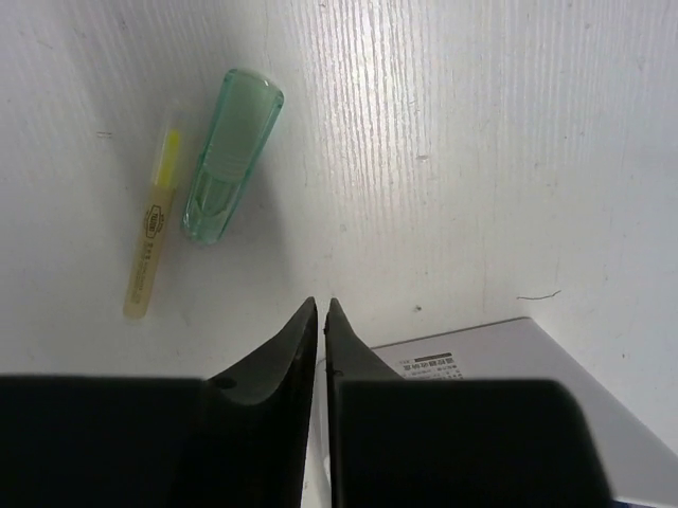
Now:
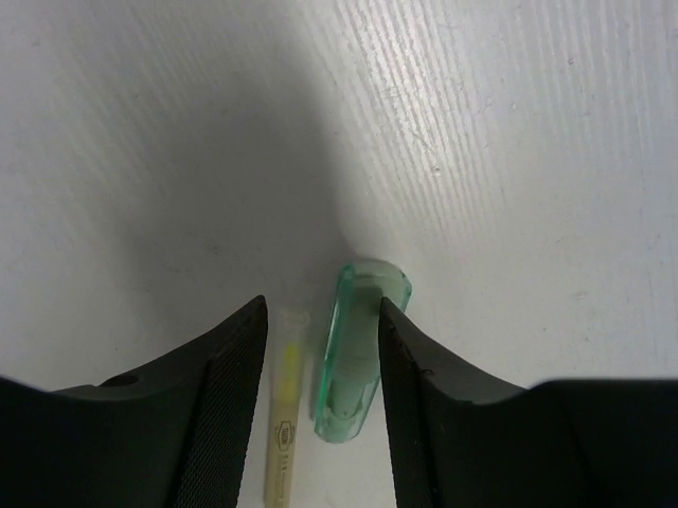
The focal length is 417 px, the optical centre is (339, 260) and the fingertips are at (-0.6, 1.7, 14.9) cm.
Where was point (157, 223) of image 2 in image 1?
out of view
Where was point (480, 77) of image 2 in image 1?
out of view
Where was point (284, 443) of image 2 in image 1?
[151, 230]
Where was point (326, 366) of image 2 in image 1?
[201, 159]
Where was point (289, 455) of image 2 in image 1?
[155, 245]
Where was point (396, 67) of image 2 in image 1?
out of view
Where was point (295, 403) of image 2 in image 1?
[169, 190]
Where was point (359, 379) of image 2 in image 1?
[228, 177]
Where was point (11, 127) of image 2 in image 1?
out of view
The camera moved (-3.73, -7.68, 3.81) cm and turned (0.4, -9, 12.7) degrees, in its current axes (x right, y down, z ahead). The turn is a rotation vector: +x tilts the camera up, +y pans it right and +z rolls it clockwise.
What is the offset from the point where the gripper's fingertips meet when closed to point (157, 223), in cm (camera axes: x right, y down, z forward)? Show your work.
In image 1: out of view, so can't triangulate
Estimated depth ≈ 14.6 cm
Right of the camera = (x - centre x) × depth / focal length = (157 - 339) × 14.6 / 417 = -6.4 cm
Down from the camera = (y - centre y) × depth / focal length = (223 - 260) × 14.6 / 417 = -1.3 cm
Offset = (right, down, depth) - fingertips = (-6.4, -1.3, 14.6) - (-0.6, 1.7, 14.9) = (-5.8, -3.0, -0.3) cm
If I closed now, would that point be between the fingertips? no
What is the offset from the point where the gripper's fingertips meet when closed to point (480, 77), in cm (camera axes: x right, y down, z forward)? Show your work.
In image 1: out of view, so can't triangulate
Estimated depth ≈ 13.3 cm
Right of the camera = (x - centre x) × depth / focal length = (480 - 339) × 13.3 / 417 = 4.5 cm
Down from the camera = (y - centre y) × depth / focal length = (77 - 260) × 13.3 / 417 = -5.8 cm
Offset = (right, down, depth) - fingertips = (4.5, -5.8, 13.3) - (-0.6, 1.7, 14.9) = (5.1, -7.5, -1.6) cm
If I closed now, would that point be between the fingertips? no
